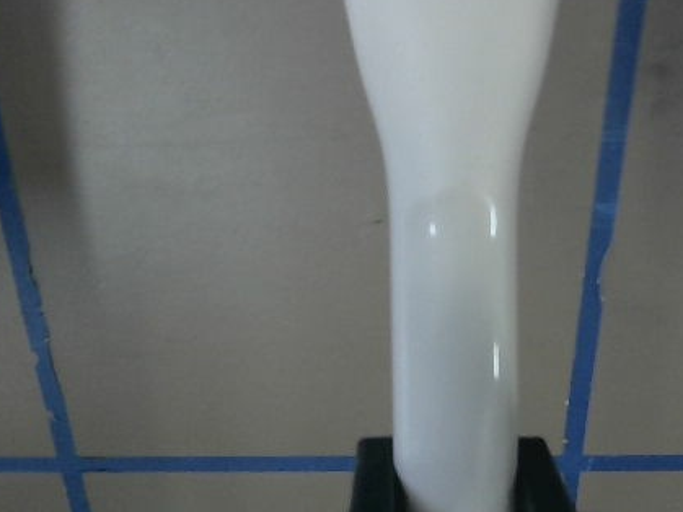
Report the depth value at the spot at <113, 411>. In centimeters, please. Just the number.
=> 37.4
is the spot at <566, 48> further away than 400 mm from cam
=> No
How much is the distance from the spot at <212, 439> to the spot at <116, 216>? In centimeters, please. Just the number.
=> 12.3
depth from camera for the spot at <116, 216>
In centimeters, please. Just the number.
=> 32.2
